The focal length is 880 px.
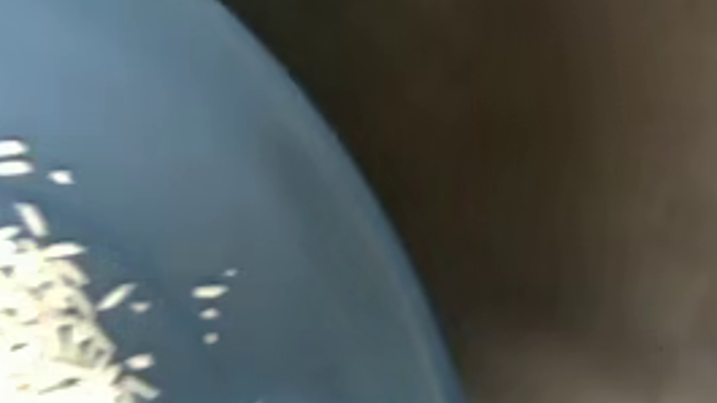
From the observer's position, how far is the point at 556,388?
0.468 feet

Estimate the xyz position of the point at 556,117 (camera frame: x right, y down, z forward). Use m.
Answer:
(0.033, -0.014, 0.146)

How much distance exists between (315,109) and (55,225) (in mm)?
45

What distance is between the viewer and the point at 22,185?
0.14 meters

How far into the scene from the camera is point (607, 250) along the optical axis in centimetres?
14.3

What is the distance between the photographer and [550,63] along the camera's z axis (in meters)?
0.15

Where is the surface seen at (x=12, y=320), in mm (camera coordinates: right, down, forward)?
(-54, 19, 146)

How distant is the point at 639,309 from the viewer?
141 millimetres

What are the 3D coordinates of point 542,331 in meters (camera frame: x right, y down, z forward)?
(0.031, 0.022, 0.144)

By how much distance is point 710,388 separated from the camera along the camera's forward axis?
0.14 m

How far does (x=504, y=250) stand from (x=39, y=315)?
7.5 centimetres

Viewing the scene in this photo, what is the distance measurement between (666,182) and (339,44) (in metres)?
0.06

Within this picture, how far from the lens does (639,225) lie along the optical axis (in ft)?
0.47

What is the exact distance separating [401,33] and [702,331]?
0.232 feet

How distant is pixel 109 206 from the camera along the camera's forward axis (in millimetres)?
143

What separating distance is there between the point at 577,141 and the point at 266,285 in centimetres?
5.6

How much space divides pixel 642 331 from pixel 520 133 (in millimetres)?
39

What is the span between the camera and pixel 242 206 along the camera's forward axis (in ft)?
0.46
